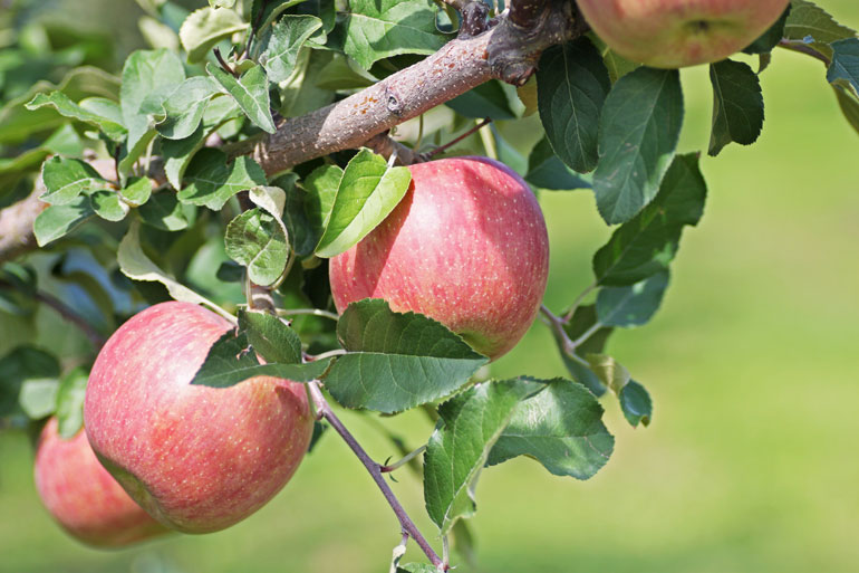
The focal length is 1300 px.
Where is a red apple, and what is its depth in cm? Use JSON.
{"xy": [191, 422], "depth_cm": 46.4}
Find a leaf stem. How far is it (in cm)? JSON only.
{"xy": [308, 312], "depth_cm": 48.2}
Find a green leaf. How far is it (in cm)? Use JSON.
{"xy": [396, 359], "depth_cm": 43.4}
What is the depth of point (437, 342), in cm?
42.6
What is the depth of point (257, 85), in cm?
44.1
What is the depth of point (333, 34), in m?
0.472
